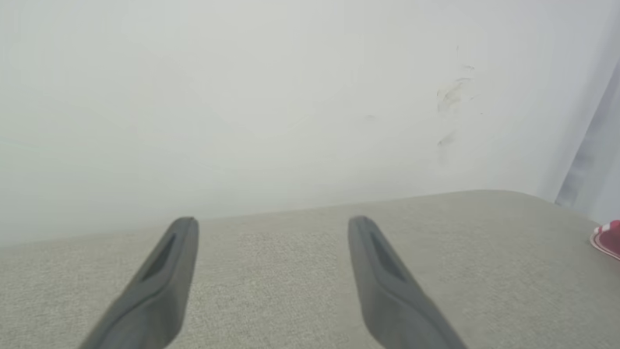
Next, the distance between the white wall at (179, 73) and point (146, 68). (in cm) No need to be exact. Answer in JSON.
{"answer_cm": 4}
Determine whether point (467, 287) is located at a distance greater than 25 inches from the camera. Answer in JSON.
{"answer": false}
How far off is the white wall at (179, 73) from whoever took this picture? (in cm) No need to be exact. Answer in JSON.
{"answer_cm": 52}
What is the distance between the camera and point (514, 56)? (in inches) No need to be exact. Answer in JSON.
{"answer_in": 32}
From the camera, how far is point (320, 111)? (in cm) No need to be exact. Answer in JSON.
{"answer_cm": 65}
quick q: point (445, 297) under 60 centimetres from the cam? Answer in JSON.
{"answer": true}
